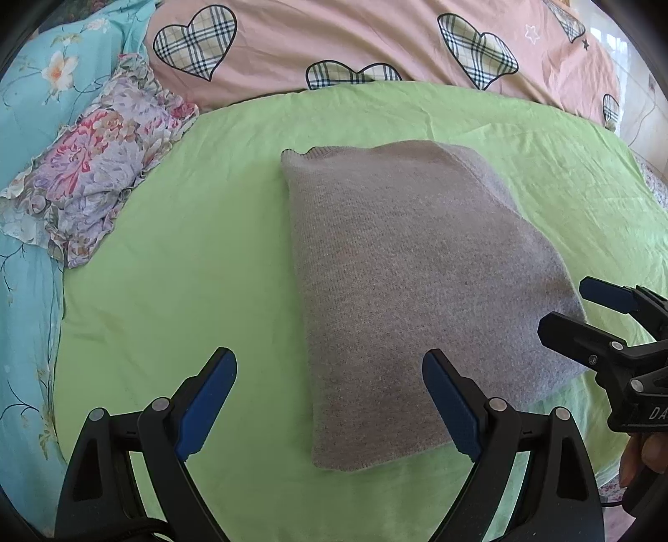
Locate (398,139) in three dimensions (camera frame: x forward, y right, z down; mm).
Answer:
(327, 100, -206)

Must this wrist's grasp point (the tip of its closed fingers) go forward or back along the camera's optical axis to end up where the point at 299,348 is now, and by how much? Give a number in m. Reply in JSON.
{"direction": "forward", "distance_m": 0.051}

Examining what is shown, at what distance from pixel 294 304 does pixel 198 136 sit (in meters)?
0.43

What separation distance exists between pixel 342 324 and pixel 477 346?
86 mm

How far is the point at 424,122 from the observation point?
0.35 m

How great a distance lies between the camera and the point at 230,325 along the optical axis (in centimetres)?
19.7

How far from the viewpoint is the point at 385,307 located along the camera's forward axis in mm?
145

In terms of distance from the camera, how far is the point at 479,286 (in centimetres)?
14.7

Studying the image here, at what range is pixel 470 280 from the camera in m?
0.15

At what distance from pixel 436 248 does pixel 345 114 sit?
1.097ft

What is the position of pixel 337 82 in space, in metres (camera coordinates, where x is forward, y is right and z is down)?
(0.429, 0.016, -0.419)

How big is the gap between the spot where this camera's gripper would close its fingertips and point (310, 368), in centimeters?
2.6

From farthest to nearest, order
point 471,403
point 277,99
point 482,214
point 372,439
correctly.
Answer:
point 277,99, point 482,214, point 372,439, point 471,403

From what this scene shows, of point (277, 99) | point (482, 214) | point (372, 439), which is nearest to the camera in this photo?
point (372, 439)

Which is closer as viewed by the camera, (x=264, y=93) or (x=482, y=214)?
(x=482, y=214)

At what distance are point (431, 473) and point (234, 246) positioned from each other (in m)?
0.26

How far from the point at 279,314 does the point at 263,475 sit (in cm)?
12.4

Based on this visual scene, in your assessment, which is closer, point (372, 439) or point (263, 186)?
point (372, 439)

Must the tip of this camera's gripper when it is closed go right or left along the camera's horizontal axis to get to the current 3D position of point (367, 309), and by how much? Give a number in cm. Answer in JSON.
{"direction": "right", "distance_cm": 2.2}

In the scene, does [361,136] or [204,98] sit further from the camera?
[204,98]

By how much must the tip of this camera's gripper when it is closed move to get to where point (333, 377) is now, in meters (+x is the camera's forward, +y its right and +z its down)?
(0.004, 0.002, 0.020)

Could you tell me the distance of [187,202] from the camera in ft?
1.00

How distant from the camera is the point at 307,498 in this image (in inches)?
4.73

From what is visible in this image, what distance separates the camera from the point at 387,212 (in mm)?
176

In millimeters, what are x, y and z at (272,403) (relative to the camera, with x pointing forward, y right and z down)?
(159, -40, 86)

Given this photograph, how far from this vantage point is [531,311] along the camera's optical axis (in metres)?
0.14

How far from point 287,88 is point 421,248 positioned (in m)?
0.49
